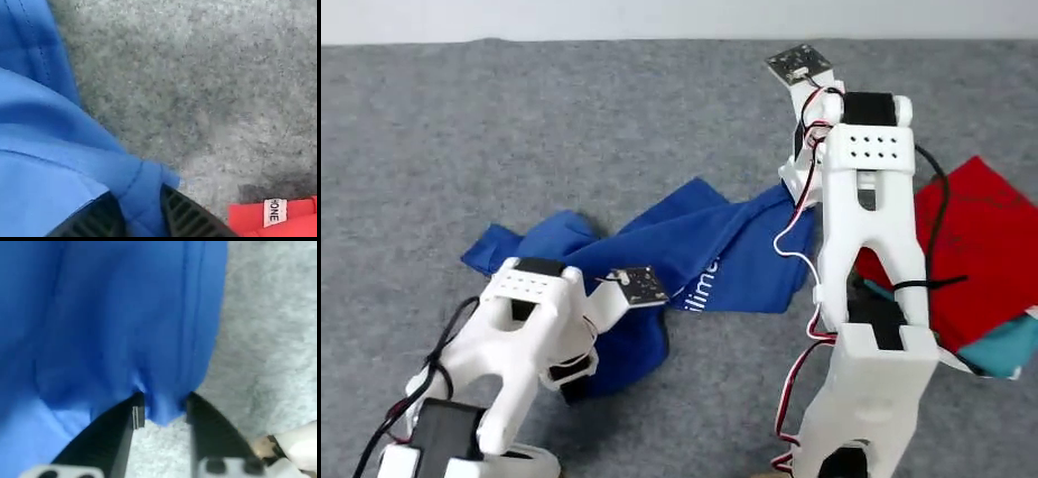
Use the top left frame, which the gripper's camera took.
Is the spot at (199, 35) or the spot at (151, 201) the nearer one? Answer: spot at (151, 201)
How far is the small white label seen at (274, 212) from the spot at (143, 5) in inches? Just the number. Answer: 4.4
So how far away from us is the small white label seen at (274, 212) in this picture in inches? Just the number. Answer: 7.1
What's the depth of the spot at (51, 15) in this frame in inches? Just the number. Answer: 6.8
Which sits closer to the camera, the spot at (76, 86) or the spot at (223, 224), in this frame? Answer: spot at (223, 224)
Tell me if the spot at (283, 222) is beyond 5 inches from the camera. Answer yes or no. Answer: yes
How far back from the lens is the spot at (143, 5) in inches? Just the number. Answer: 7.2
